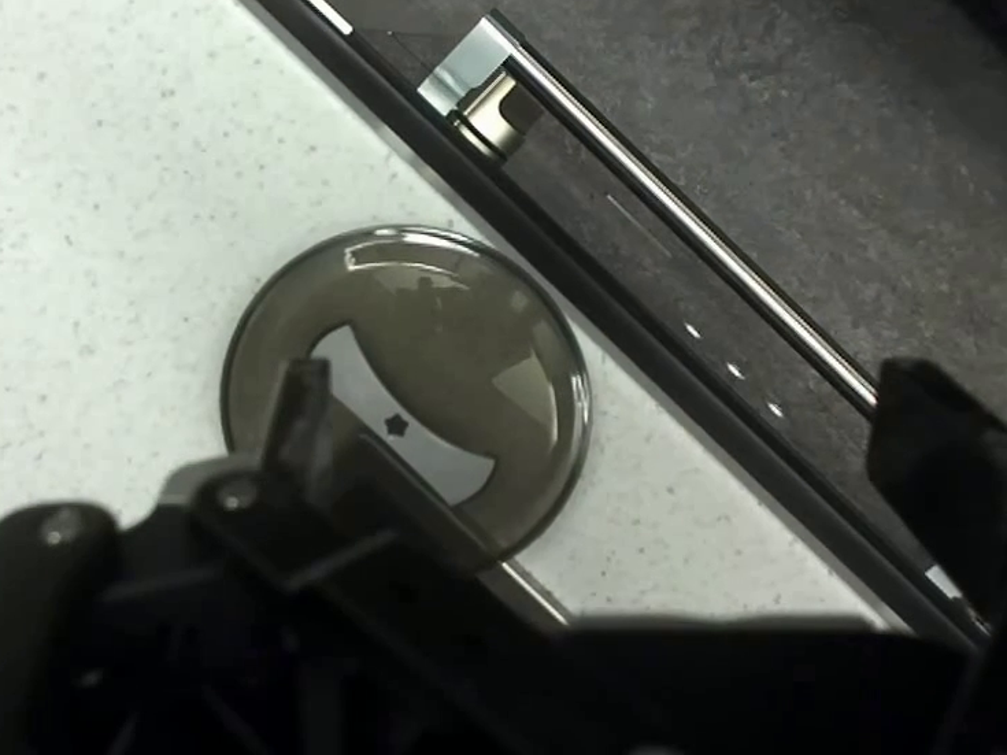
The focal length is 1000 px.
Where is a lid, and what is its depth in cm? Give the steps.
Position in the image: (444, 339)
Edge pixels: (255, 296), (582, 456)
Apparent size = sqrt((582 - 255)^2 + (456 - 296)^2) = 364 px
Actual size: about 10.9 cm
Depth = focal length * actual size / apparent size = 1000 * 10.9 / 364 = 29.9 cm
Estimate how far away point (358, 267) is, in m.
0.296
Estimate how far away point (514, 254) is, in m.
0.302
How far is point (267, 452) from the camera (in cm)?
12.6
